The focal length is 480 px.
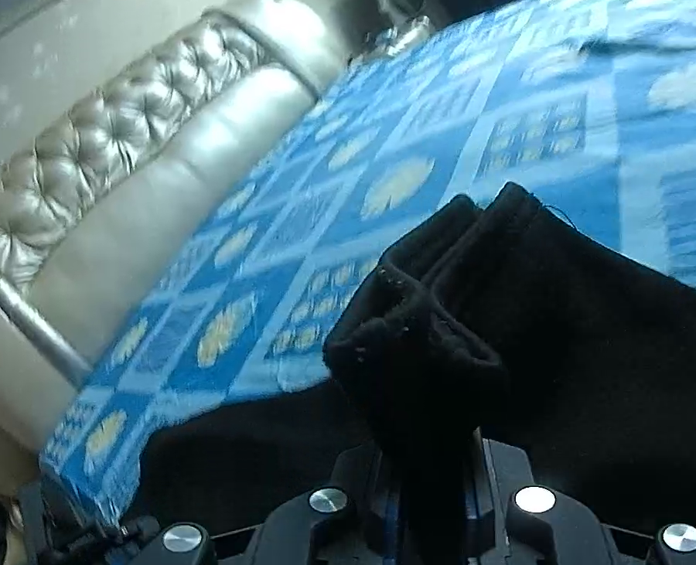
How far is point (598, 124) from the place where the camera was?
1.568 ft

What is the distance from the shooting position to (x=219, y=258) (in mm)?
1029

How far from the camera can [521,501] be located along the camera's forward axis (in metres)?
0.071

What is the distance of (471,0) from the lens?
2.531m

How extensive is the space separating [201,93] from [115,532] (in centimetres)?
140.7

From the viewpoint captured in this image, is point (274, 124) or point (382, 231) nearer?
point (382, 231)

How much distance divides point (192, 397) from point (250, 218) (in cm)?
56.6

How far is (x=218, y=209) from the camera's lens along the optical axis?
1.332 m

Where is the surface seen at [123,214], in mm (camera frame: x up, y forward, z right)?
(183, 1191, -620)

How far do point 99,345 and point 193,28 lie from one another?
118.1 centimetres

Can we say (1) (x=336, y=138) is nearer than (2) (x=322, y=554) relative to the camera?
No

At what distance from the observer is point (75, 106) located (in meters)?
1.252

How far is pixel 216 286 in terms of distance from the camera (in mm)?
899

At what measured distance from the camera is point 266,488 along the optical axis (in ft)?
1.176

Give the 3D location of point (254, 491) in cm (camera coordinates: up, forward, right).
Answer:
(-17.0, 36.3, -8.2)

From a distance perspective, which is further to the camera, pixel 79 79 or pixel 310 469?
pixel 79 79

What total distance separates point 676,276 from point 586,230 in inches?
4.25

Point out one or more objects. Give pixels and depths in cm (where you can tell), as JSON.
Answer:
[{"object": "pants", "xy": [426, 315]}, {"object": "padded cream headboard", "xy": [124, 176], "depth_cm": 123.3}]
